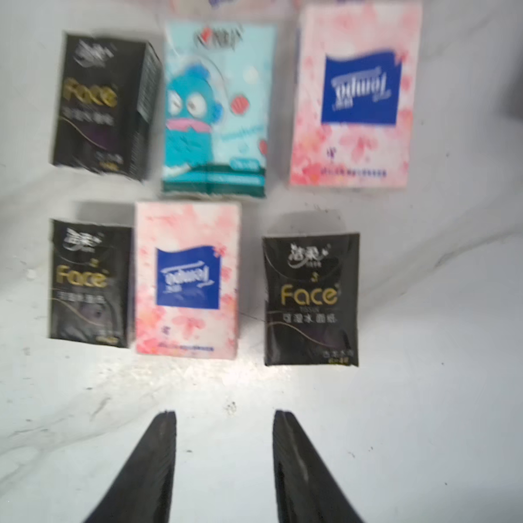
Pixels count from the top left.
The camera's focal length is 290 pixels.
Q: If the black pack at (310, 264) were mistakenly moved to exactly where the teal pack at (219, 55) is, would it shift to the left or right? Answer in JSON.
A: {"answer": "left"}
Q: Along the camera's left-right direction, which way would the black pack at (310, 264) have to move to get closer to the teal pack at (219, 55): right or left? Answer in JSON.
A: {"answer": "left"}
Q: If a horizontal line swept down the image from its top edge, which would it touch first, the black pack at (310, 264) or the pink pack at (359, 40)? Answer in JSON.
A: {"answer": "the pink pack"}
